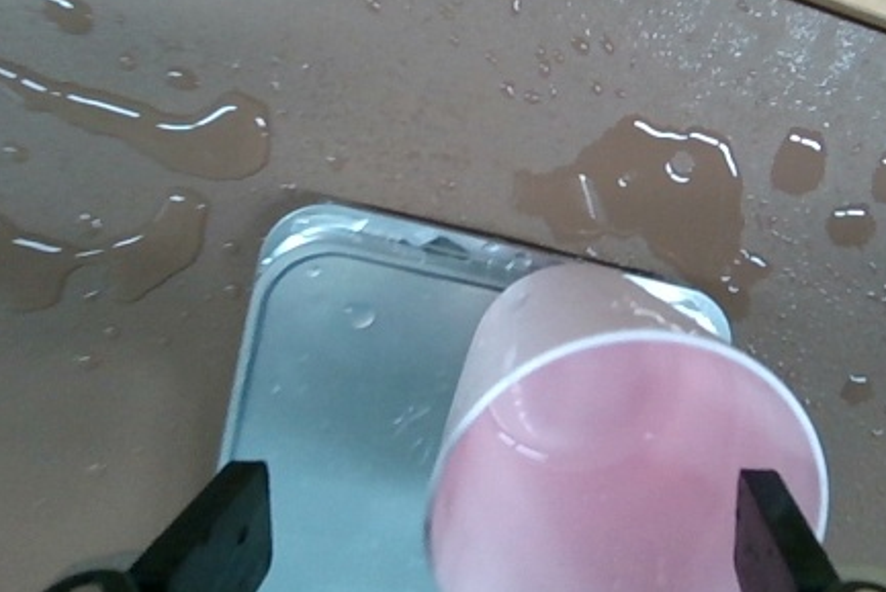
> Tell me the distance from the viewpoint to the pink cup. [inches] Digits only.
9.2
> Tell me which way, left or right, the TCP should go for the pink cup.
right
